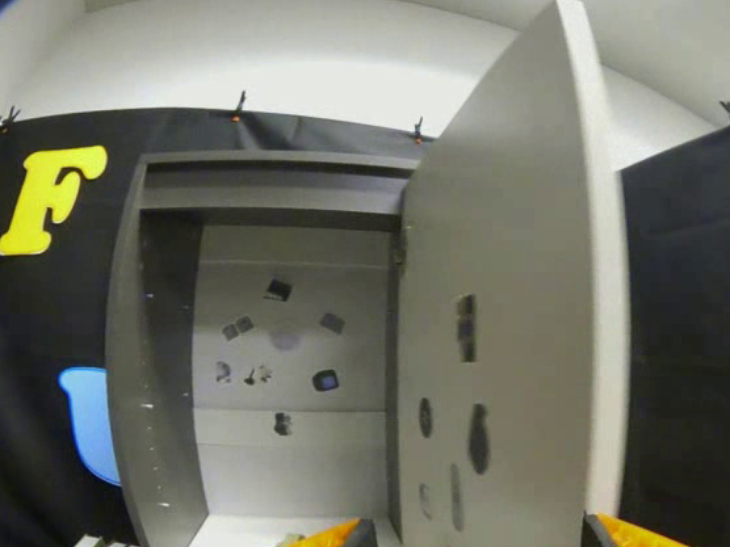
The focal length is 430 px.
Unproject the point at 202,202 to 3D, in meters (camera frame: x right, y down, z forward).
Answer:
(-0.216, -0.111, 0.533)

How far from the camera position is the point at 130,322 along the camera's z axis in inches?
19.28

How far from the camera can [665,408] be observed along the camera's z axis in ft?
2.799

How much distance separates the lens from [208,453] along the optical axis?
68.2 cm

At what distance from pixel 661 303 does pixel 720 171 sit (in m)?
0.452

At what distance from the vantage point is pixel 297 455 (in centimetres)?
69.7

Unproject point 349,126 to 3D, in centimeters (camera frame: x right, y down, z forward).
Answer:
(-7.0, -51.2, 124.9)

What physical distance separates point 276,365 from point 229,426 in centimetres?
15.5

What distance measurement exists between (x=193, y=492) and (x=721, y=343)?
1.145 meters

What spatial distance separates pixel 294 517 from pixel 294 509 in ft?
0.057

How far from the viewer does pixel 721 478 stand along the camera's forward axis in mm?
599

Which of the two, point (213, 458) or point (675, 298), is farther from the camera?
point (675, 298)

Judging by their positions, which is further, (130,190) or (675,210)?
(675,210)

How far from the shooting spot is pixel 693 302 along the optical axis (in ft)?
2.719

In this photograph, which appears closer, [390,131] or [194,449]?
[194,449]

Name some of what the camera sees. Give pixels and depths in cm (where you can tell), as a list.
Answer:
- grey cabinet (156,377): 55.9 cm
- cabinet door (504,377)

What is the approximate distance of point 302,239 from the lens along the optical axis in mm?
803

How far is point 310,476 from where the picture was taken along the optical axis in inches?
27.18
